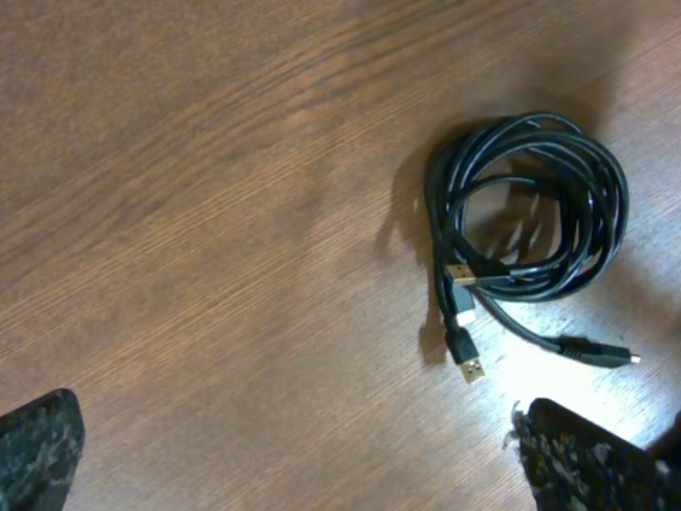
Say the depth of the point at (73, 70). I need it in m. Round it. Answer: 0.24 meters
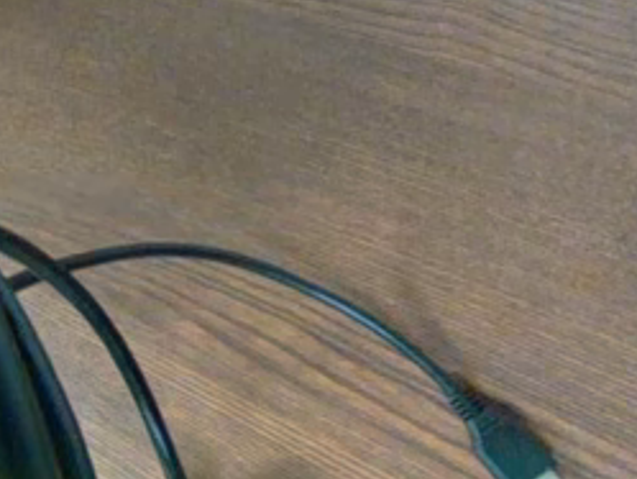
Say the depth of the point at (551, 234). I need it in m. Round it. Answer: 0.37 meters
